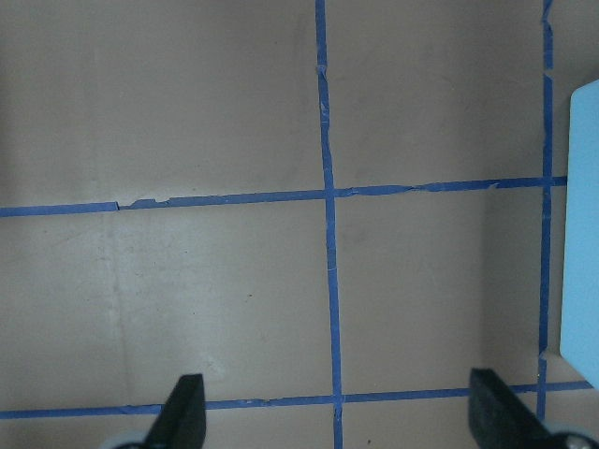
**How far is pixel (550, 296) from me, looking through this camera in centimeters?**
Somewhere near 49.2 cm.

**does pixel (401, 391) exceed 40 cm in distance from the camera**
Yep.

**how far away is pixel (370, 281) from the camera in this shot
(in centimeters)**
Somewhere near 49.0 cm.

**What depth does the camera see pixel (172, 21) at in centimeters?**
Depth: 44.5 cm.

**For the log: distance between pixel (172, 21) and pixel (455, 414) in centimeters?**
Around 54.1 cm, point to point.

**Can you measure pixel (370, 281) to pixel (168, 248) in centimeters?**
I'd say 22.9 cm.

